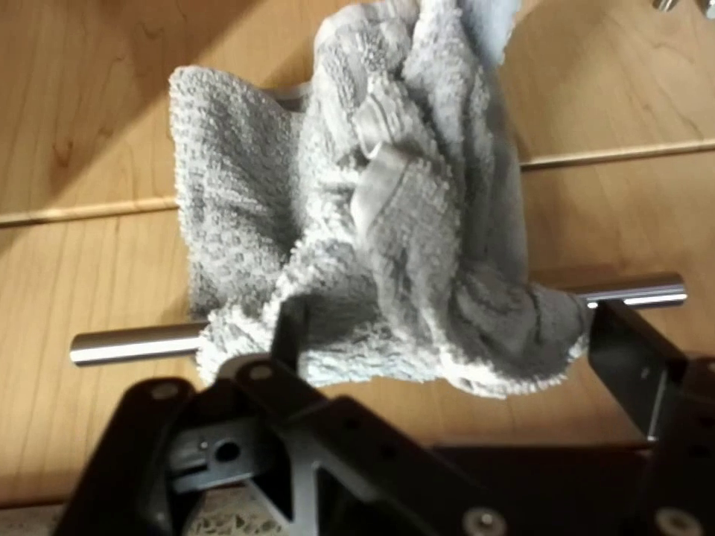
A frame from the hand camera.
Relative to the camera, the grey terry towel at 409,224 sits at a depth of 15.7 centimeters.
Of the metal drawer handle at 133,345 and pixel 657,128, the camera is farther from pixel 657,128.
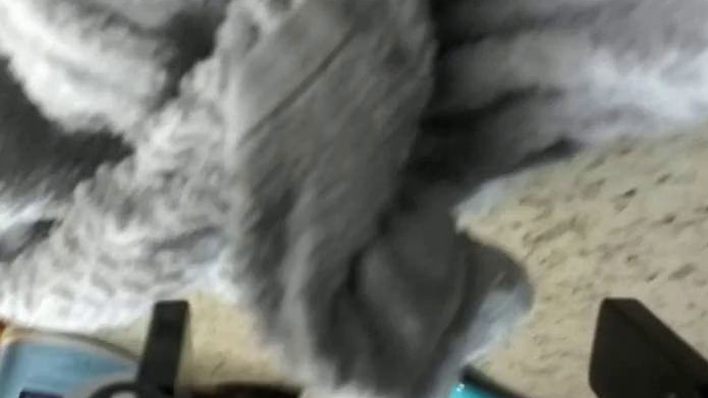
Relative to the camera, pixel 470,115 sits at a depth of 15.9 centimeters.
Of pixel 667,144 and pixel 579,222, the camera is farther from pixel 579,222.
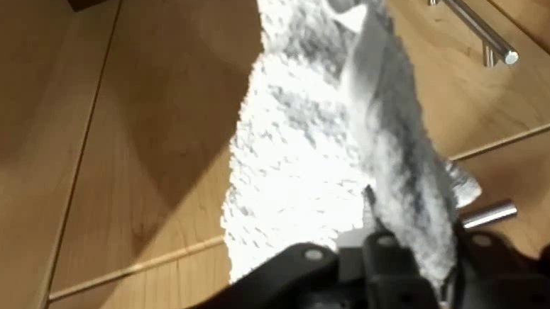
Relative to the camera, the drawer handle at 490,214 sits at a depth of 30.5 centimeters.
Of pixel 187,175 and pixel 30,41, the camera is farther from pixel 30,41.
